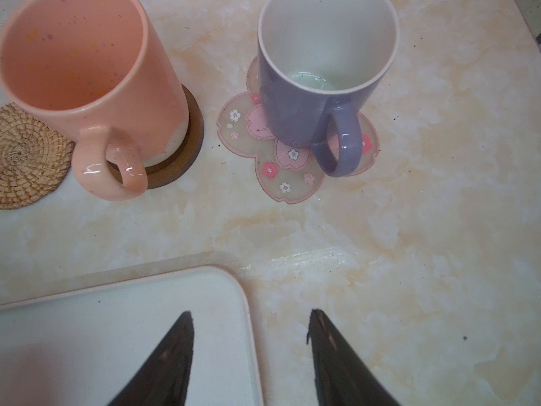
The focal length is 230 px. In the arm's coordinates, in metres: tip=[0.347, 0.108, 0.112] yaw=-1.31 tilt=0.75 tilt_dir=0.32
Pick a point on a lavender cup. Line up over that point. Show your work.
Lavender cup: pixel (291, 105)
Spot straight below the gripper: (255, 297)
Gap right in the picture ≈ 0.025 m
Gap up in the picture ≈ 0.117 m
Picture right, in the arm's axes = (cos(yaw), sin(yaw)) = (cos(-1.31), sin(-1.31)) = (0.258, -0.966)
Picture up, in the arm's axes = (-sin(yaw), cos(yaw)) = (0.966, 0.258)
Move = gap right × picture right + gap up × picture up = 0.025 × (0.258, -0.966) + 0.117 × (0.966, 0.258) = (0.119, 0.006) m
Goal = tip + move = (0.347, 0.108) + (0.119, 0.006) = (0.466, 0.114) m
Distance to move = √(0.119² + 0.006²) = 0.119 m
Already lined up (within 0.02 m)? 0.119 ≥ 0.02, so no
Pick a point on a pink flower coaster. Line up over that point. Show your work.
Pink flower coaster: pixel (275, 171)
Spot straight below the gripper: (255, 297)
Gap right in the picture ≈ 0.018 m
Gap up in the picture ≈ 0.103 m
Picture right, in the arm's axes = (cos(yaw), sin(yaw)) = (cos(-1.31), sin(-1.31)) = (0.258, -0.966)
Picture up, in the arm's axes = (-sin(yaw), cos(yaw)) = (0.966, 0.258)
Move = gap right × picture right + gap up × picture up = 0.018 × (0.258, -0.966) + 0.103 × (0.966, 0.258) = (0.104, 0.009) m
Goal = tip + move = (0.347, 0.108) + (0.104, 0.009) = (0.451, 0.117) m
Distance to move = √(0.104² + 0.009²) = 0.104 m
Already lined up (within 0.02 m)? 0.104 ≥ 0.02, so no
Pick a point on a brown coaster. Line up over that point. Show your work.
Brown coaster: pixel (192, 147)
Spot straight below the gripper: (255, 297)
Gap right in the picture ≈ -0.059 m
Gap up in the picture ≈ 0.122 m
Picture right, in the arm's axes = (cos(yaw), sin(yaw)) = (cos(-1.31), sin(-1.31)) = (0.258, -0.966)
Picture up, in the arm's axes = (-sin(yaw), cos(yaw)) = (0.966, 0.258)
Move = gap right × picture right + gap up × picture up = -0.059 × (0.258, -0.966) + 0.122 × (0.966, 0.258) = (0.103, 0.088) m
Goal = tip + move = (0.347, 0.108) + (0.103, 0.088) = (0.450, 0.196) m
Distance to move = √(0.103² + 0.088²) = 0.135 m
Already lined up (within 0.02 m)? 0.135 ≥ 0.02, so no
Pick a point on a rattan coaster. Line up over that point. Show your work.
Rattan coaster: pixel (14, 158)
Spot straight below the gripper: (255, 297)
Gap right in the picture ≈ -0.239 m
Gap up in the picture ≈ 0.116 m
Picture right, in the arm's axes = (cos(yaw), sin(yaw)) = (cos(-1.31), sin(-1.31)) = (0.258, -0.966)
Picture up, in the arm's axes = (-sin(yaw), cos(yaw)) = (0.966, 0.258)
Move = gap right × picture right + gap up × picture up = -0.239 × (0.258, -0.966) + 0.116 × (0.966, 0.258) = (0.050, 0.261) m
Goal = tip + move = (0.347, 0.108) + (0.050, 0.261) = (0.397, 0.369) m
Distance to move = √(0.050² + 0.261²) = 0.266 m
Already lined up (within 0.02 m)? 0.266 ≥ 0.02, so no
